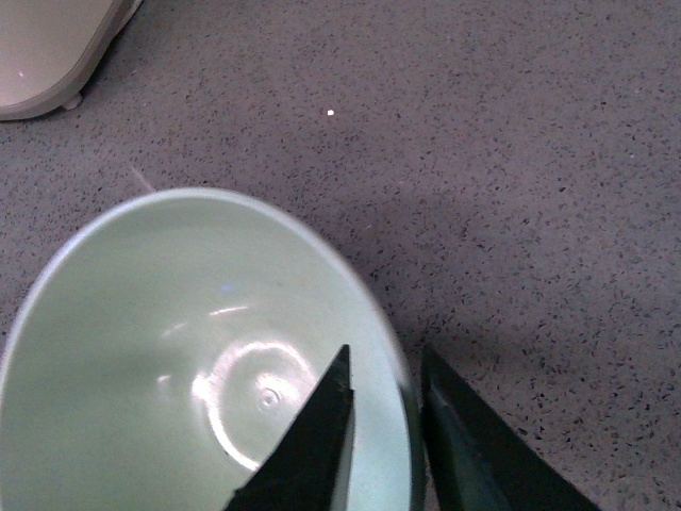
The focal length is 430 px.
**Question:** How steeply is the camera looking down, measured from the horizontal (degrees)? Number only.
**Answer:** 64

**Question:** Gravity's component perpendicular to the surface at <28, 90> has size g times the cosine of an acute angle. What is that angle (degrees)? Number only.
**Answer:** 90

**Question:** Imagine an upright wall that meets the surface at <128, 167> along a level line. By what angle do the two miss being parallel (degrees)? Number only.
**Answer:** 90

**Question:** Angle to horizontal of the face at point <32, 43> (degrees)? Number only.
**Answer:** 90

